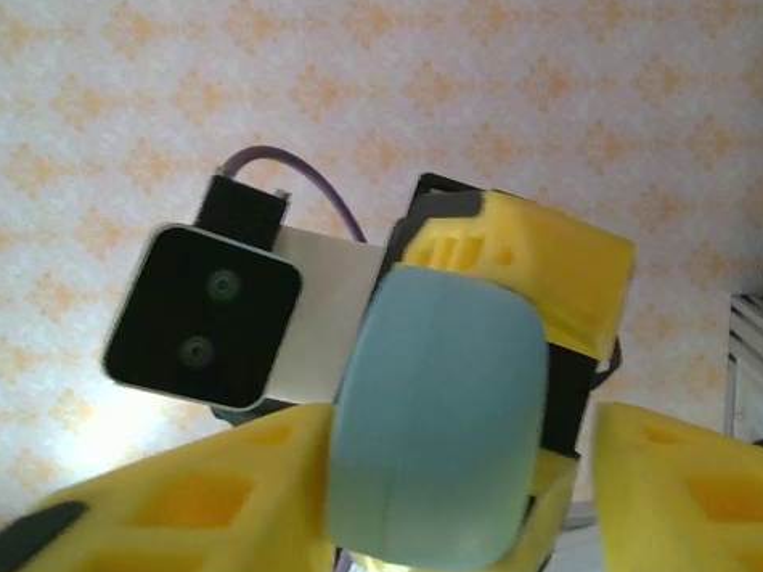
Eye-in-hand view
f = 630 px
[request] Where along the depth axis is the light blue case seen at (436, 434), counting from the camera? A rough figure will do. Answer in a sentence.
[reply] The image puts the light blue case seen at (436, 434) at a depth of 8 cm.
